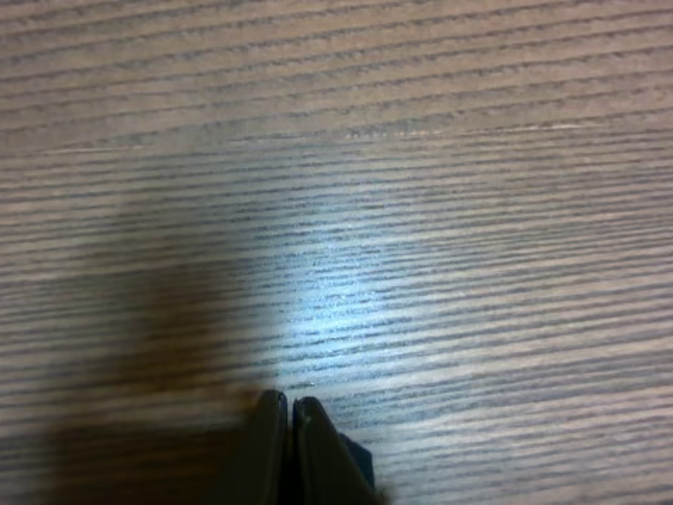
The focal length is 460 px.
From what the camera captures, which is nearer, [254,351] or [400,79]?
[254,351]

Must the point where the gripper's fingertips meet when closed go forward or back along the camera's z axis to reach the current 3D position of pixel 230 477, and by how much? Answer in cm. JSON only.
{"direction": "back", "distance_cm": 3.5}

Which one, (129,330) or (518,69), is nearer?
(129,330)

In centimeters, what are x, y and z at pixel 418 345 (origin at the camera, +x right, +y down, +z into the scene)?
(2.5, 2.9, 14.4)

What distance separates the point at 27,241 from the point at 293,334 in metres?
0.08

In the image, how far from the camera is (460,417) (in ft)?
0.47

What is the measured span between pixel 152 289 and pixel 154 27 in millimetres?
85

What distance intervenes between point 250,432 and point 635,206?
0.16 metres

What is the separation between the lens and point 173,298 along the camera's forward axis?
0.13 m

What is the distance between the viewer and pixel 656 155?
0.17m

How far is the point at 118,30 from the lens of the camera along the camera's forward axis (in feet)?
0.46

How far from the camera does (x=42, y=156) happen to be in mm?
130

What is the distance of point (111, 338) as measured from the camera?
0.415ft

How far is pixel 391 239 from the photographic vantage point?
0.484ft

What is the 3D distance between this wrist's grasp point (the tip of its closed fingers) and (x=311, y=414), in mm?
16

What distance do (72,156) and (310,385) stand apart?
0.10 meters

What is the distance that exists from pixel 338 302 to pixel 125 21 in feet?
0.37

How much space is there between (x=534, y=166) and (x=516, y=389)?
0.07 meters

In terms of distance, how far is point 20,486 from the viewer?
117 millimetres

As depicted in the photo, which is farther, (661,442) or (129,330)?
(661,442)

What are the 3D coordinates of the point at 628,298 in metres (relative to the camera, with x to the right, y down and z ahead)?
(0.098, 0.015, 0.161)

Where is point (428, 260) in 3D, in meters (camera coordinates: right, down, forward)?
(0.029, 0.002, 0.149)

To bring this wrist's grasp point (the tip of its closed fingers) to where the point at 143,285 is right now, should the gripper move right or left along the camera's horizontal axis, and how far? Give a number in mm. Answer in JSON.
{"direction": "left", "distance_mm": 48}

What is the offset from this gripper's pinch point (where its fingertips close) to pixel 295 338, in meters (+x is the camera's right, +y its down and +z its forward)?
(-0.003, -0.008, 0.042)

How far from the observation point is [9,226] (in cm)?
12.5
